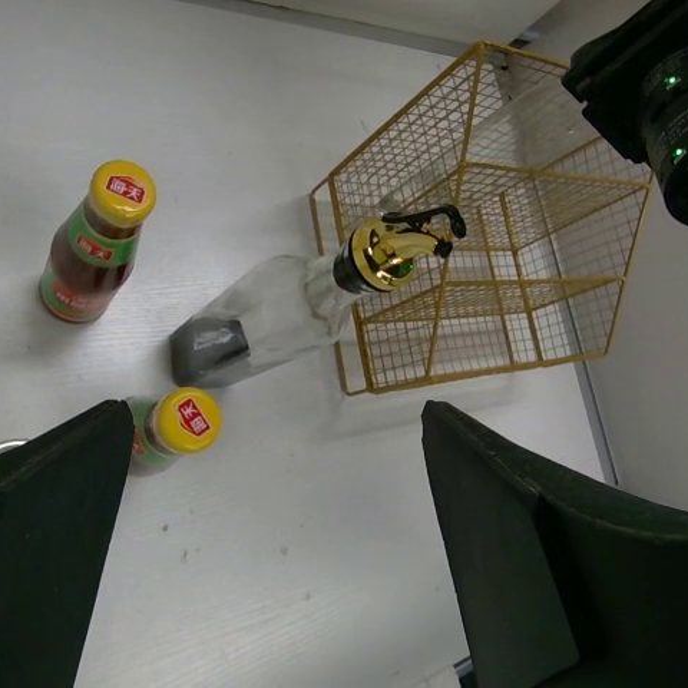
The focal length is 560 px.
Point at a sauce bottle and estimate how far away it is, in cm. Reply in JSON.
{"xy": [91, 257], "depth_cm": 32.9}
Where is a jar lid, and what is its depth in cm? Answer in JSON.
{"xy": [123, 192], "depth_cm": 28.5}
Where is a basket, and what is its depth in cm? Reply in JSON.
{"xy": [492, 142], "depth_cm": 44.0}
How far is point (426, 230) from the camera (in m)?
0.246
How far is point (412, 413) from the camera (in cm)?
59.0
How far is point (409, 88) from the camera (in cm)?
69.1
